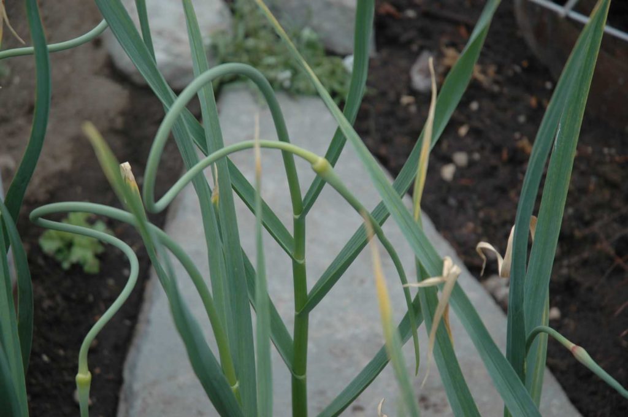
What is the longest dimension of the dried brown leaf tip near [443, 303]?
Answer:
7.9 centimetres
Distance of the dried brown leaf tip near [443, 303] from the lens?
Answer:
58.2 centimetres
